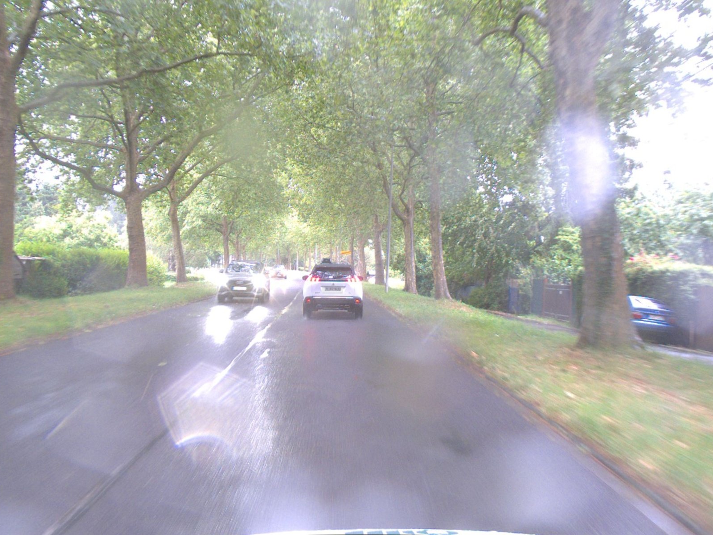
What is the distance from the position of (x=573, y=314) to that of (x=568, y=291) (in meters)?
1.31

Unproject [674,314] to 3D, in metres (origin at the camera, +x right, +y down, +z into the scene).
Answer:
(9.89, 1.40, 22.30)

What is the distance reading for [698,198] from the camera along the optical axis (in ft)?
92.8

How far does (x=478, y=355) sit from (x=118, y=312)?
10766mm

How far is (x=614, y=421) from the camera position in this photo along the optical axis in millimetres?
6321

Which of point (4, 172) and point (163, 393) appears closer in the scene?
point (163, 393)

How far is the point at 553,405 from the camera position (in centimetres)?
750

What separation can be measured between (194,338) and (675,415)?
936 cm

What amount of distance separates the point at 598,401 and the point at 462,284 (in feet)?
157

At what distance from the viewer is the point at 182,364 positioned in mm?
10514

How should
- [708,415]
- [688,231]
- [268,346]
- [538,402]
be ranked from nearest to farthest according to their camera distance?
[708,415] < [538,402] < [268,346] < [688,231]

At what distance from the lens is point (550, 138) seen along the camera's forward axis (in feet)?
56.9

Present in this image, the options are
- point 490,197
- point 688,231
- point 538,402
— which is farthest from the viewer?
point 490,197

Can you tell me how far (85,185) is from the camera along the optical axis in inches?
1642

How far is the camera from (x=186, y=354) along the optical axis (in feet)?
39.0

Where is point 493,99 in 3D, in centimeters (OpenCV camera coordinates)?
(420, -491, 2197)

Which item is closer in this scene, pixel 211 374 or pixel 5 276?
pixel 211 374

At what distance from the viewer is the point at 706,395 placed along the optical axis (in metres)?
8.61

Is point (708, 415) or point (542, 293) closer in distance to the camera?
point (708, 415)

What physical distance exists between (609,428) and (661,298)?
19.0 meters

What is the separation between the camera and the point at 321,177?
2085 inches

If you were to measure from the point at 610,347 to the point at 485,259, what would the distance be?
30611 mm

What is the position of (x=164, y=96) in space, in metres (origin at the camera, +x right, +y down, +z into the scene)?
(-6.18, -5.23, 23.23)
